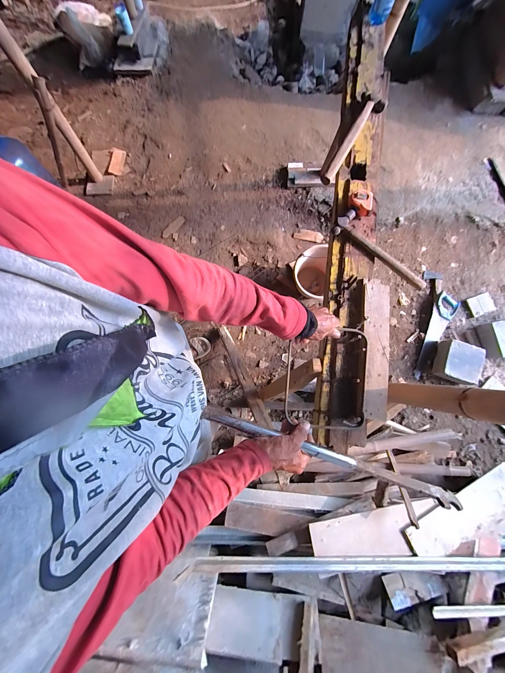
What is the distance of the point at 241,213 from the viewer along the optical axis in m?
1.643

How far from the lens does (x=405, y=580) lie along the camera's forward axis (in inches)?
45.00

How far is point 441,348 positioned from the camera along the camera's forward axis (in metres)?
1.449

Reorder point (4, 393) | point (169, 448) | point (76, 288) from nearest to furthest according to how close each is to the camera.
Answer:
point (4, 393), point (76, 288), point (169, 448)

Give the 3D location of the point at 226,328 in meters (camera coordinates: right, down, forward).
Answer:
(-0.158, -0.046, 1.462)

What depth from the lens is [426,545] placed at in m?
1.084

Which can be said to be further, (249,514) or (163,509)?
(249,514)

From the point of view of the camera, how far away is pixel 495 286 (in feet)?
5.327

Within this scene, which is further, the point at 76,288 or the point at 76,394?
the point at 76,288

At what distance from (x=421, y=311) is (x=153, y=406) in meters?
1.741

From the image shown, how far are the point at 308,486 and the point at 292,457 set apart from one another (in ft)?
3.279

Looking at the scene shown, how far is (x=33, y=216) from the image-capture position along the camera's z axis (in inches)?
6.87

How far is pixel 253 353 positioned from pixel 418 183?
1.618 meters

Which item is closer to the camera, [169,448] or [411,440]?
[169,448]

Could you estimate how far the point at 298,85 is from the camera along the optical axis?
6.746 feet

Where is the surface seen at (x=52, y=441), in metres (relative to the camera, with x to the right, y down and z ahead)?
(-0.078, 0.041, 0.094)

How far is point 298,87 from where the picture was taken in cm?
206.8

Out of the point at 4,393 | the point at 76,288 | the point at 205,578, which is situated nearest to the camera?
the point at 4,393

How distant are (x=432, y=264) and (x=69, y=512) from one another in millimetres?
2109

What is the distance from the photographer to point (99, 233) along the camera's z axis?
9.11 inches

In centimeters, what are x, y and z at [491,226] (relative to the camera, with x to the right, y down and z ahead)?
(163.3, -75.5, 164.5)

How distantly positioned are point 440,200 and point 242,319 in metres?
1.979

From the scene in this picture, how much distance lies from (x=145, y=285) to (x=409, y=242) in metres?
1.873
